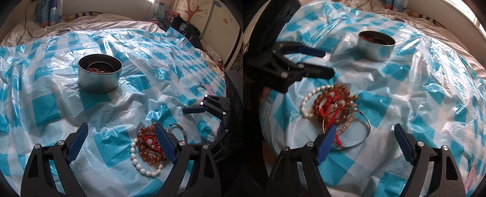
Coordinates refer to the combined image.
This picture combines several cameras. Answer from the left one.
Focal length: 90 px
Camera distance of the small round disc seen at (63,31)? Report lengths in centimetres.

42.1

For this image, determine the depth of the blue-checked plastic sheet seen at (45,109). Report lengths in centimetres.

13.4

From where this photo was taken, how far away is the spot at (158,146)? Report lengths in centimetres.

13.1

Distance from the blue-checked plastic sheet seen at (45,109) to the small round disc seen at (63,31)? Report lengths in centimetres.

60.3

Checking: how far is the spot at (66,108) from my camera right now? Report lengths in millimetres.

151

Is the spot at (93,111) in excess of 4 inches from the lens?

Yes

